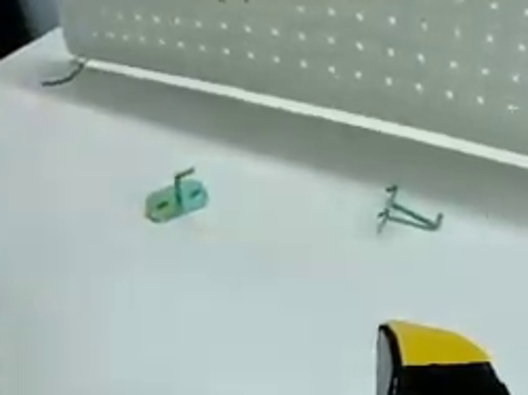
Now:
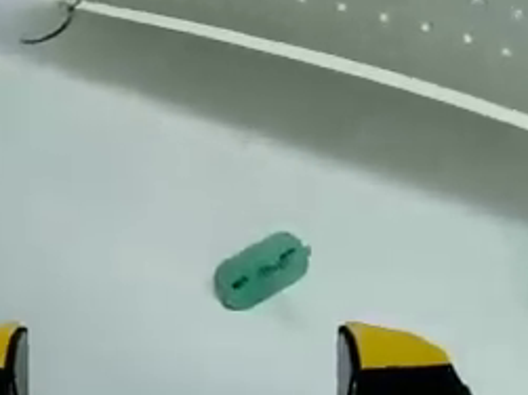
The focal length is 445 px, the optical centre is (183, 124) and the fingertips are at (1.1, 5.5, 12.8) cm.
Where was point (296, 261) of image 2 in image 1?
[203, 195]
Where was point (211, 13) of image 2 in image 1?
[193, 69]
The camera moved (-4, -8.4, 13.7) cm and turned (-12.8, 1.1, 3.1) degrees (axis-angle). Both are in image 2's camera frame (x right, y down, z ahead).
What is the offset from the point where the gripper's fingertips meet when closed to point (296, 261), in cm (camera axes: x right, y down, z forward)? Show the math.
In image 1: (203, 195)
Lens distortion: small
Without the rotation = (203, 195) rotated by (12.8, -1.1, -3.1) degrees = (195, 94)
Shift in y = 94 − 261 = -167 px
Pixels from centre = 94 − 124 = -30 px
Depth = (focal length × move down − pixels from centre × move ahead) / shift = (445 × (-8.4) − (-30) × 13.7) / (-167) = (-3738 − (-411)) / (-167) = -3327 / (-167) = 19.9 cm
Right of the camera ≈ 5.3 cm
Down from the camera ≈ 6.5 cm
From the fingertips = (right, down, depth) − fingertips = (5.3, 6.5, 19.9) − (1.1, 5.5, 12.8) = (4.2, 1.0, 7.1) cm
Would the fingertips close on that exact spot? no
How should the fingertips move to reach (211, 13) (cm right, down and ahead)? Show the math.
In image 1: (193, 69)
Lens distortion: small
Without the rotation = (193, 69) rotated by (12.8, -1.1, -3.1) degrees = (179, -37)
Shift in y = -37 − 13 = -50 px
Pixels from centre = -37 − 124 = -161 px
Depth = (focal length × move down − pixels from centre × move ahead) / shift = (445 × (-8.4) − (-161) × 13.7) / (-50) = (-3738 − (-2205.7)) / (-50) = -1532.3 / (-50) = 30.6 cm
Right of the camera ≈ 2.0 cm
Down from the camera ≈ -7.8 cm
From the fingertips = (right, down, depth) − fingertips = (2.0, -7.8, 30.6) − (1.1, 5.5, 12.8) = (0.9, -13.3, 17.8) cm
Would the fingertips close on that exact spot? no
